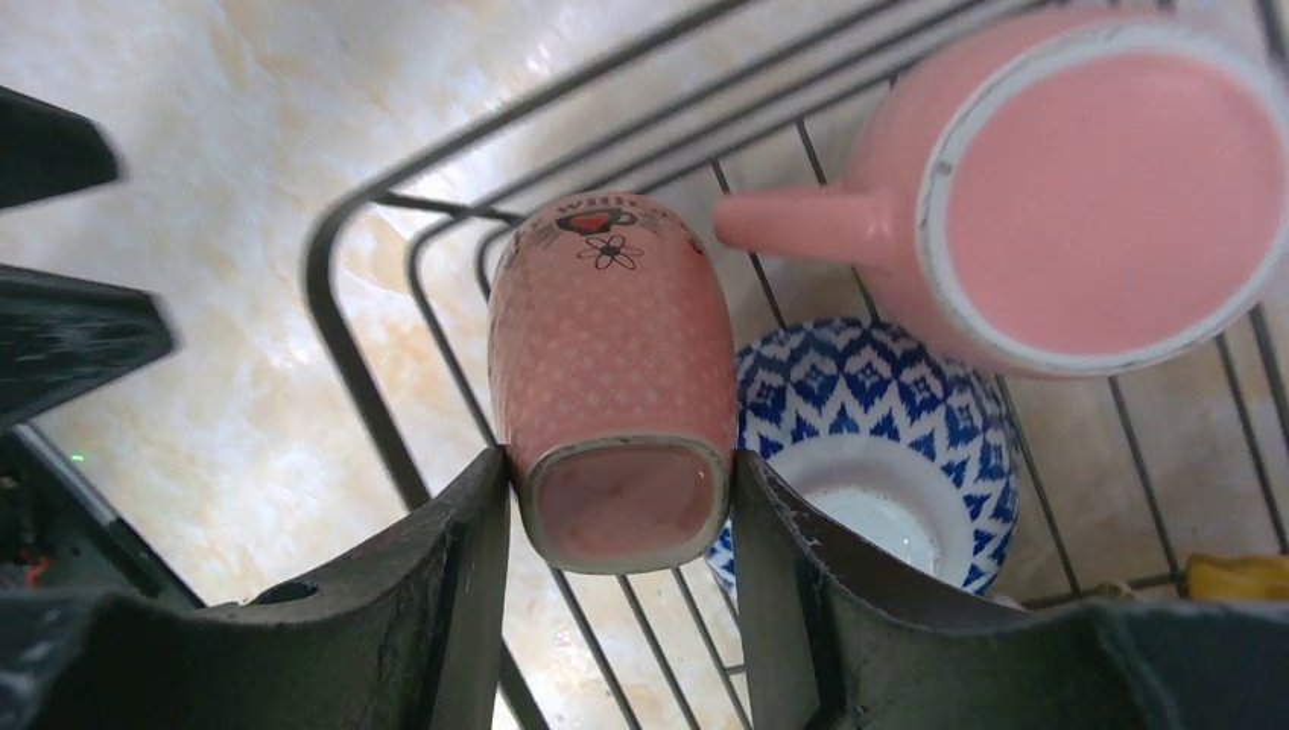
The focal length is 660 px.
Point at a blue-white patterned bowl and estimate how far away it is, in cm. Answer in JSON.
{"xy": [874, 422], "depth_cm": 18.8}
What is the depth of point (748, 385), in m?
0.210
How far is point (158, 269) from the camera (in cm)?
31.8
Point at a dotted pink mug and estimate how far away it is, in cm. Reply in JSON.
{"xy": [610, 341], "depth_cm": 13.8}
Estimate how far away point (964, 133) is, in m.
0.110
